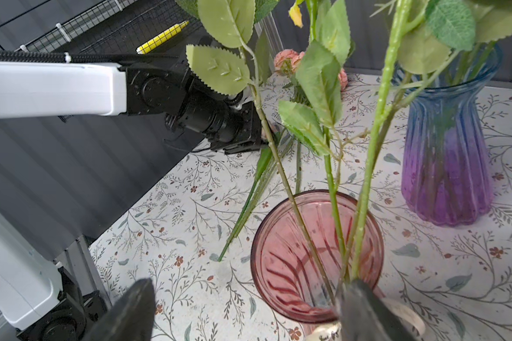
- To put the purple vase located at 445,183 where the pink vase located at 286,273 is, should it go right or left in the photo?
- Left.
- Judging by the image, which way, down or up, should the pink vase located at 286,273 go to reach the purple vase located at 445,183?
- Up.
